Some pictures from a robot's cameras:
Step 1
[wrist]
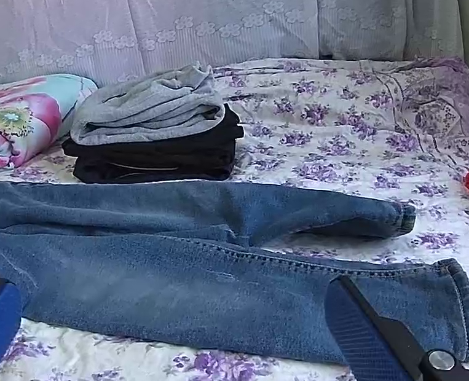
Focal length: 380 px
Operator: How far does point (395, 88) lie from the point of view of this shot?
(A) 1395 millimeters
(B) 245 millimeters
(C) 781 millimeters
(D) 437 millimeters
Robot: C
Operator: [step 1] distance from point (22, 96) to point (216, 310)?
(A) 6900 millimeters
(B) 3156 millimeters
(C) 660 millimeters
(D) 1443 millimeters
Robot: C
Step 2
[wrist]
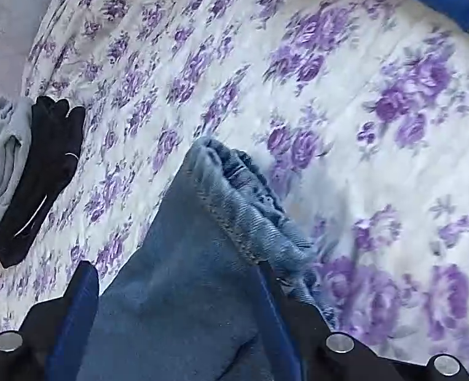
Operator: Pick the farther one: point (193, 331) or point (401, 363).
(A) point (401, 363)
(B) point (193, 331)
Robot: B
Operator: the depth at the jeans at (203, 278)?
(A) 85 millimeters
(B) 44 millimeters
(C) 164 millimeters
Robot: C
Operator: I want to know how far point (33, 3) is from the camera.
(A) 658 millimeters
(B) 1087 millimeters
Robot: A
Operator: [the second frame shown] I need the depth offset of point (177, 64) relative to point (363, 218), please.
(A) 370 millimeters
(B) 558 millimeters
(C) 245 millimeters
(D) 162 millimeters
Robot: C
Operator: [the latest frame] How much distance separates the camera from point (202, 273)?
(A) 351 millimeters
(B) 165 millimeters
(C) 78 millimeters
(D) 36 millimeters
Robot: B
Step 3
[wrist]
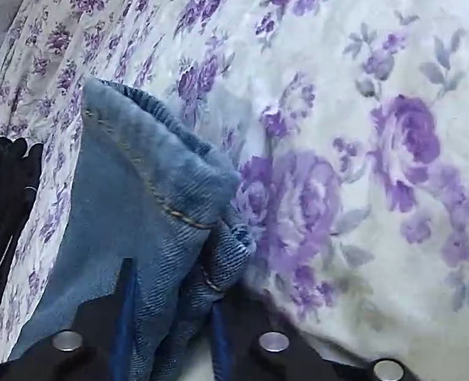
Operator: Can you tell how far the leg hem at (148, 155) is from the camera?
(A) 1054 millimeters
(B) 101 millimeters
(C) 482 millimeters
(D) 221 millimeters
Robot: B
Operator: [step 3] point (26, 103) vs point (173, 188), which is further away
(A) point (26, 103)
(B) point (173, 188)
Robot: A
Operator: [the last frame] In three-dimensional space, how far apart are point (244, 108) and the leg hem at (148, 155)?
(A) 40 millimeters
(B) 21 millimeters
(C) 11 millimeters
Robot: A
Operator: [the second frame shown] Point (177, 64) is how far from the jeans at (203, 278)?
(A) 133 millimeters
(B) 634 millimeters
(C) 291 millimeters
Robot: C
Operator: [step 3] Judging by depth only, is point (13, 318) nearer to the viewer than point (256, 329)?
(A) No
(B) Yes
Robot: A
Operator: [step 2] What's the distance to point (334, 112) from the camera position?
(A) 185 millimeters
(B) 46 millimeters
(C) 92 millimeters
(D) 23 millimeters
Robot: A
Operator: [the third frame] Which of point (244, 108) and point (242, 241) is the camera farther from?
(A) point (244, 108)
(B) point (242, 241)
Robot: A
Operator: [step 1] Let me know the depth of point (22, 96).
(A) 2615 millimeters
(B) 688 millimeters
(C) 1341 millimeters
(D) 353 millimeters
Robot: B
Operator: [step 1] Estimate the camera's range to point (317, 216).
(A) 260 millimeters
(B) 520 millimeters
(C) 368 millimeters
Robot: C
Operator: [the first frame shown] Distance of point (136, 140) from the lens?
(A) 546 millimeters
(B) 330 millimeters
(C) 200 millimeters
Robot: A
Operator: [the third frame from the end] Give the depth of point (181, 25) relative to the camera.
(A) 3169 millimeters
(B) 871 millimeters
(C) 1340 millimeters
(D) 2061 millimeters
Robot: B
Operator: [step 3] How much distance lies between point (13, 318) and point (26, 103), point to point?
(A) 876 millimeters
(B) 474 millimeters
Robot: B
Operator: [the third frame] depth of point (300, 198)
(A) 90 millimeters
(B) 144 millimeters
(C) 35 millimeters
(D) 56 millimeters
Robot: A
